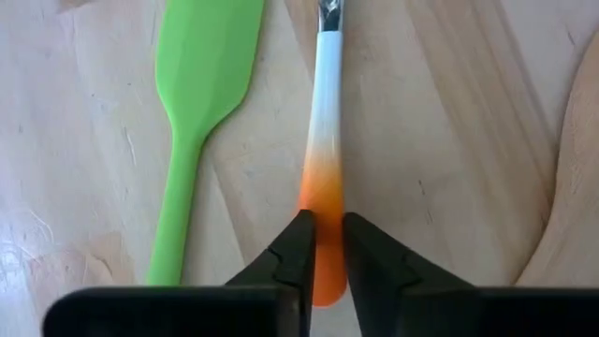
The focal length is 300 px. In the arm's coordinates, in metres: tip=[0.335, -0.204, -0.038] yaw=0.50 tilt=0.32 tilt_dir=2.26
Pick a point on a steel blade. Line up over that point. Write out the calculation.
Steel blade: at (323, 168)
Going straight down, the gripper lands at: (329, 224)
Error right in the picture ≈ -0.002 m
Error up in the picture ≈ 0.020 m
Picture right, in the arm's axes = (cos(yaw), sin(yaw)) = (cos(0.50), sin(0.50)) = (0.878, 0.479)
Picture up, in the arm's axes = (-sin(yaw), cos(yaw)) = (-0.479, 0.878)
Move = error right × picture right + error up × picture up = -0.002 × (0.878, 0.479) + 0.020 × (-0.479, 0.878) = (-0.011, 0.017) m
Goal = tip + move = (0.335, -0.204) + (-0.011, 0.017) = (0.324, -0.187) m
Length of the move = √((-0.011)² + 0.017²) = 0.02025 m
Lined up already (within 0.02 m)? 0.02025 ≥ 0.02, so no
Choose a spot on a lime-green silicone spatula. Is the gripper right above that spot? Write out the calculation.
Lime-green silicone spatula: at (201, 104)
Going straight down, the gripper lands at: (329, 224)
Error right in the picture ≈ -0.042 m
Error up in the picture ≈ 0.042 m
Picture right, in the arm's axes = (cos(yaw), sin(yaw)) = (cos(0.50), sin(0.50)) = (0.878, 0.479)
Picture up, in the arm's axes = (-sin(yaw), cos(yaw)) = (-0.479, 0.878)
Move = error right × picture right + error up × picture up = -0.042 × (0.878, 0.479) + 0.042 × (-0.479, 0.878) = (-0.057, 0.017) m
Goal = tip + move = (0.335, -0.204) + (-0.057, 0.017) = (0.278, -0.187) m
Length of the move = √((-0.057)² + 0.017²) = 0.059 m
Lined up (within 0.02 m)? 0.059 ≥ 0.02, so no
